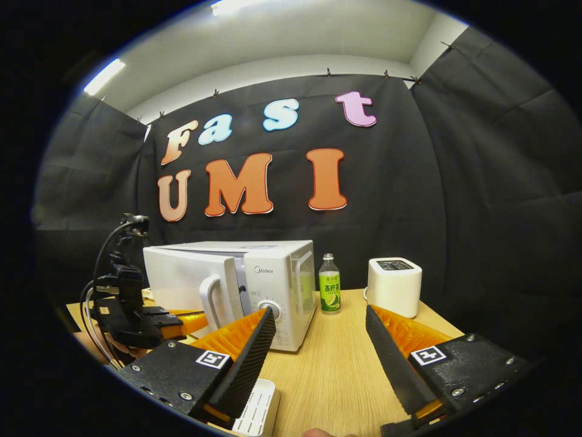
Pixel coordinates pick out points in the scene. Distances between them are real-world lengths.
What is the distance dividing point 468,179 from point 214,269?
0.877 meters

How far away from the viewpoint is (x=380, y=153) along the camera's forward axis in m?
0.709

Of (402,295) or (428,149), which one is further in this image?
(428,149)

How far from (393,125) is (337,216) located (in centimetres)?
56.2

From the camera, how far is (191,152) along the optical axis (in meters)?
0.921

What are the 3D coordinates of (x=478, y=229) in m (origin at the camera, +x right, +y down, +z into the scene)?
(0.692, 0.042, 0.456)

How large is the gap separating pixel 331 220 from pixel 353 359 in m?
0.573

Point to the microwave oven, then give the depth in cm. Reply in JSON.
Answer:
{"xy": [285, 285], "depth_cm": 30.2}

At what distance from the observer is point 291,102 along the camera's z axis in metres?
0.822

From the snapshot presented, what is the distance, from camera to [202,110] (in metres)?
0.961

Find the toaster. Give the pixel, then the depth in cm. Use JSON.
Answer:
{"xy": [394, 285], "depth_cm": 37.2}

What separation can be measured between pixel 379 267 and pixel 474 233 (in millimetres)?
470

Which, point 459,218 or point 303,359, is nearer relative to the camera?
point 303,359

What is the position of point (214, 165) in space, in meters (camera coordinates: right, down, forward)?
(-0.383, -0.291, 0.869)

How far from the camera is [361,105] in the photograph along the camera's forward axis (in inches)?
29.12

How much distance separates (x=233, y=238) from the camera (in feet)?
2.758

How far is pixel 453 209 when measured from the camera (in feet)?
1.890

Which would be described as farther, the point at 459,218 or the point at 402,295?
the point at 459,218

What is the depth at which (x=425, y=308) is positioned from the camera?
38.9 centimetres

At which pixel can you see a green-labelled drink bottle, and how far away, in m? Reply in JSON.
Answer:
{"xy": [329, 291], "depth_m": 0.502}
